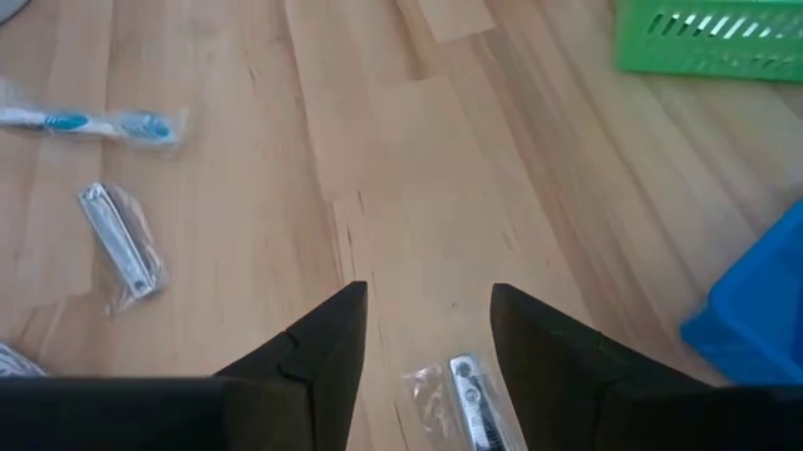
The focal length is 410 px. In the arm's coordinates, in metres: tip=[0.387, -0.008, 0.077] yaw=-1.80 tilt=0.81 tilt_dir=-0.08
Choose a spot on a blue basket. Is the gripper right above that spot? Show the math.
Blue basket: at (743, 332)
Where the gripper would land: (450, 347)
Gap right in the picture ≈ 0.093 m
Gap up in the picture ≈ -0.005 m (as if seen from straight overhead; perspective puts the point's pixel above the landing spot)
Picture right, in the arm's axes = (cos(yaw), sin(yaw)) = (cos(-1.80), sin(-1.80)) = (-0.227, -0.974)
Picture up, in the arm's axes = (-sin(yaw), cos(yaw)) = (0.974, -0.227)
Move = gap right × picture right + gap up × picture up = 0.093 × (-0.227, -0.974) + (-0.005) × (0.974, -0.227) = (-0.026, -0.089) m
Goal = tip + move = (0.387, -0.008) + (-0.026, -0.089) = (0.361, -0.097) m
Distance to move = √((-0.026)² + (-0.089)²) = 0.093 m
Lined up (within 0.02 m)? 0.093 ≥ 0.02, so no
